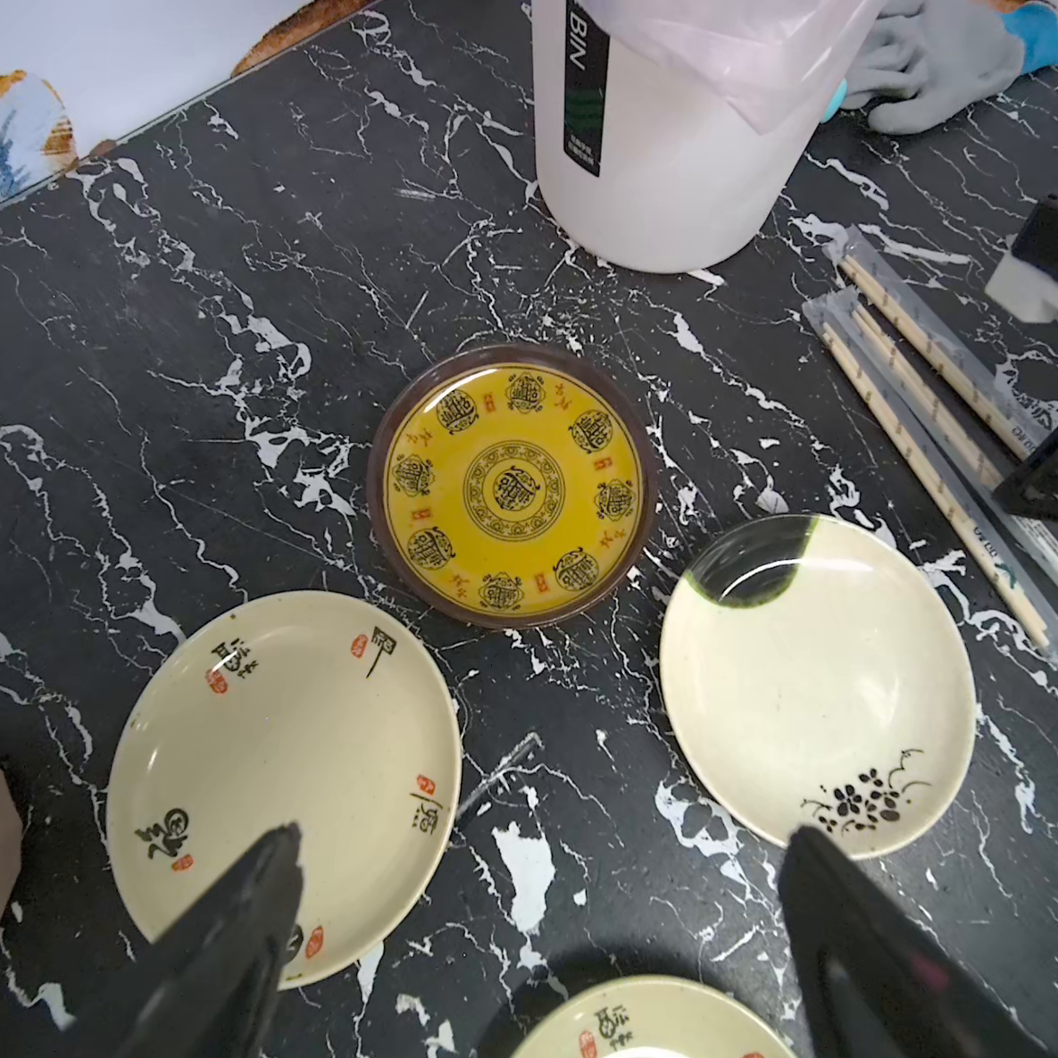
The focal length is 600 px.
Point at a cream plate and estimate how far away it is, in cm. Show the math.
Location: (295, 720)
Endpoints: (127, 724), (446, 839)
Size in pixels = √((446 - 127)² + (839 - 724)²) = 339 px
Actual size ≈ 14.7 cm
Depth = focal length × actual size / size in pixels = 600 × 14.7 / 339 = 26.0 cm
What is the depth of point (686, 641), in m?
0.289
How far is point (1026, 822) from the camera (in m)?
0.281
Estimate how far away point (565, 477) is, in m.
0.322
